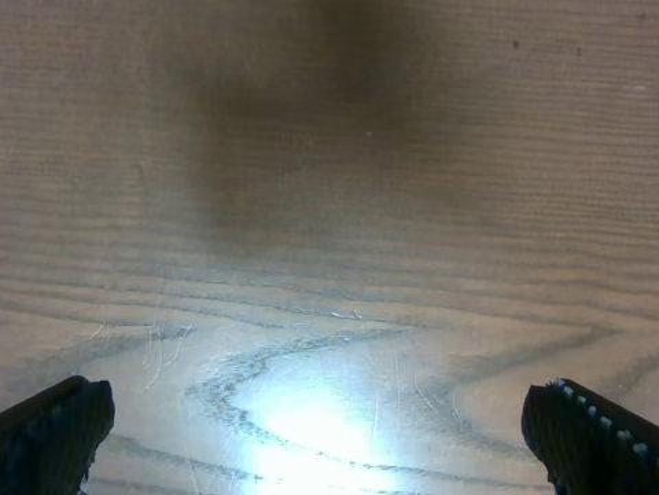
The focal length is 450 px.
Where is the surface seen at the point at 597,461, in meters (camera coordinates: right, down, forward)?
(0.045, 0.036, 0.074)

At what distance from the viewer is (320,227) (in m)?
0.228

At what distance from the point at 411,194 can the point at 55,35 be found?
0.629 ft

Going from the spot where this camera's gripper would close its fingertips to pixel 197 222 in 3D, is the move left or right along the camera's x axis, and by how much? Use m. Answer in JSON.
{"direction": "left", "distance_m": 0.064}

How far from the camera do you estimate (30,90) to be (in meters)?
0.213

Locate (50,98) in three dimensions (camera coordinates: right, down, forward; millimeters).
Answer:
(-137, -73, 214)

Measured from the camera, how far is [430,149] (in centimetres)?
23.0

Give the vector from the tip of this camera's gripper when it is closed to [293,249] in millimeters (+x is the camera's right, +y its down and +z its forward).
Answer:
(-16, -33, 132)

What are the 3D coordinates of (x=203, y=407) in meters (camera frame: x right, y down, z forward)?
(-0.065, 0.083, 0.229)

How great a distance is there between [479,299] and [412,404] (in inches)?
2.62

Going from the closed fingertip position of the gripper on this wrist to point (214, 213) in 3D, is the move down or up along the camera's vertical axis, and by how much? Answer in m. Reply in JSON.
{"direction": "up", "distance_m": 0.051}

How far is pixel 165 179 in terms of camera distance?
22.0cm

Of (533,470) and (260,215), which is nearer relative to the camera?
(260,215)

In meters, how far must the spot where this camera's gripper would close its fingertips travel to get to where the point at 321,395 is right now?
0.145

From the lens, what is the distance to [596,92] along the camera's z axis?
235 mm

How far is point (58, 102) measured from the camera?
214 millimetres

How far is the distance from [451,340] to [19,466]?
0.203 meters

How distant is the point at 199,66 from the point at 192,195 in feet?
0.209

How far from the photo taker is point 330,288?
230 millimetres

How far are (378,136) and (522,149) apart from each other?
76mm

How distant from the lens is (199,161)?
8.70 inches

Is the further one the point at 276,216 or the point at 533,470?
the point at 533,470

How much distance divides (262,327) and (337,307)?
40mm

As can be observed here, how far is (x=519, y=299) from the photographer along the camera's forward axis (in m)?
0.238
